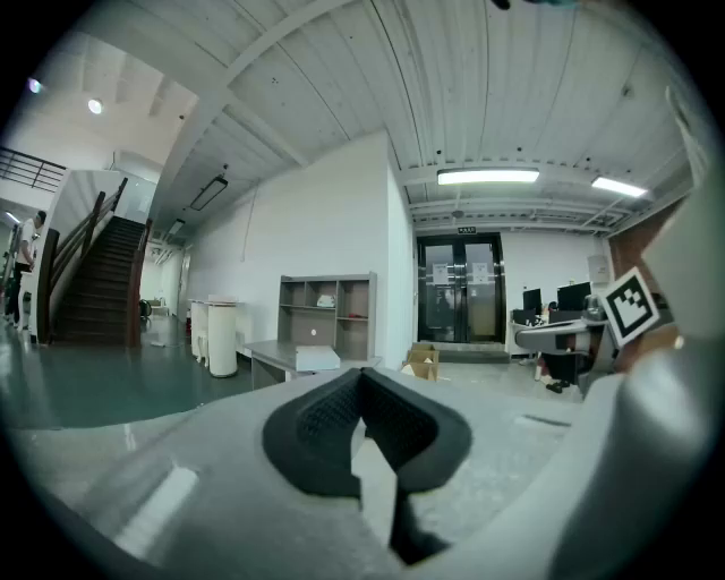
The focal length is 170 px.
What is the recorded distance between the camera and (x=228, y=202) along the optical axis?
249.9cm

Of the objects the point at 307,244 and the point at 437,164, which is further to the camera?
the point at 437,164

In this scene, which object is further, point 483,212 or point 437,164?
point 483,212

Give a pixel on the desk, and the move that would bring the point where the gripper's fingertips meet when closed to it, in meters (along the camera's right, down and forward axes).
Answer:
[267,352], offset (-0.674, 0.413, 0.965)

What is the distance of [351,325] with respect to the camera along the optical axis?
1.294 metres

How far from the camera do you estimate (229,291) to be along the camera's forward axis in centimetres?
207.2

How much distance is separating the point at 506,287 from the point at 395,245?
309.2cm

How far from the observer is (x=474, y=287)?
3.295m

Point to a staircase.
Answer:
(101, 284)

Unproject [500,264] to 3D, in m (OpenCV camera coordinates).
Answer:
(2.959, -0.483, 3.096)

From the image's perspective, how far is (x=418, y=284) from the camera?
374.0cm

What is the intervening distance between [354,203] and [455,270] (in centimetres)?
298.3

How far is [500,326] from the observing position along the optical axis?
2.988m

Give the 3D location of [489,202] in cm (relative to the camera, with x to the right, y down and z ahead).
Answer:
(209.4, -139.7, 226.8)

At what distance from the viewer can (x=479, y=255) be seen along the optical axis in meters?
3.310

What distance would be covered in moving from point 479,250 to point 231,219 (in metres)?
4.865

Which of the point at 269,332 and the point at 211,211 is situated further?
the point at 211,211

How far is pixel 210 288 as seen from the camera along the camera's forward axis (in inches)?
93.64

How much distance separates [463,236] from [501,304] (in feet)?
5.584
